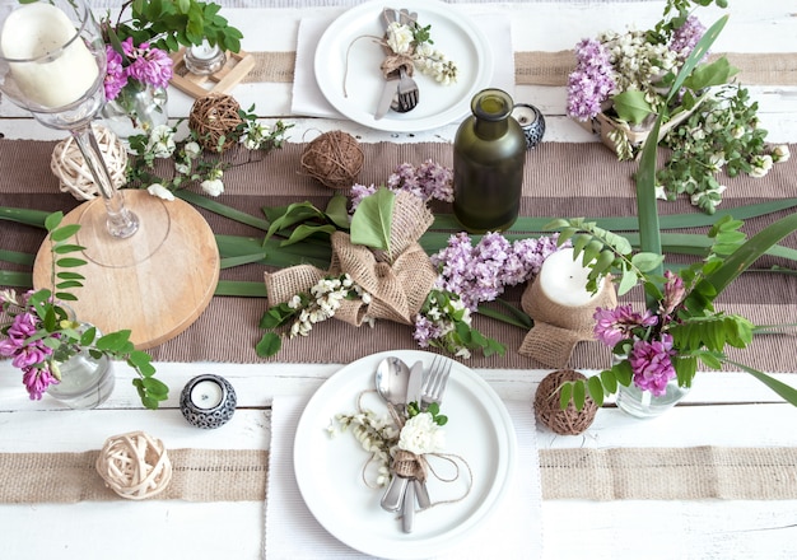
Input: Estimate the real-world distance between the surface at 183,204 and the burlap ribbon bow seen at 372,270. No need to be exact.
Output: Roughly 0.3 m in a straight line.
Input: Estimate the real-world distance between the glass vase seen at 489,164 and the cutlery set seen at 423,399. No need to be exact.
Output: Roughly 0.3 m in a straight line.
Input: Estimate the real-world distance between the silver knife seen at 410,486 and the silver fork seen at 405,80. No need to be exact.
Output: Roughly 0.6 m in a straight line.
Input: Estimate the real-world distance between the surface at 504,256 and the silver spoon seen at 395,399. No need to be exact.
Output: Roughly 0.2 m in a straight line.
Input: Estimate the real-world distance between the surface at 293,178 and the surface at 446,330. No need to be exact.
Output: Roughly 0.3 m in a straight line.
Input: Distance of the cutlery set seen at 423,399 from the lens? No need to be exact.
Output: About 1.5 m from the camera.
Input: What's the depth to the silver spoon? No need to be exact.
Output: Close to 1.5 m.
